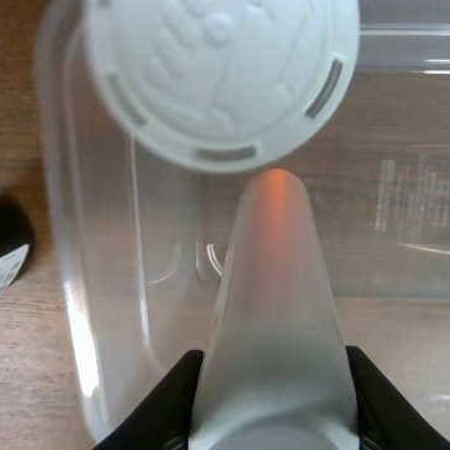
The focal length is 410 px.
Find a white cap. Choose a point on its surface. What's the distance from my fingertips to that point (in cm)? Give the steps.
Where the fingertips would meet: pixel (273, 369), depth ≈ 9.5 cm
White cap: pixel (221, 73), depth ≈ 4.9 cm
Ahead = object depth − fingertip depth = 4.9 − 9.5 = -4.6 cm
Right of the fingertips ≈ -0.6 cm
Down from the fingertips ≈ -5.2 cm
Distance = √(ahead² + right² + down²) = √((-4.6)² + (-0.6)² + (-5.2)²) = 7.0 cm
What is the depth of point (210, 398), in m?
0.063
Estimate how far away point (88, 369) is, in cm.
22.9
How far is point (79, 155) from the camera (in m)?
0.196
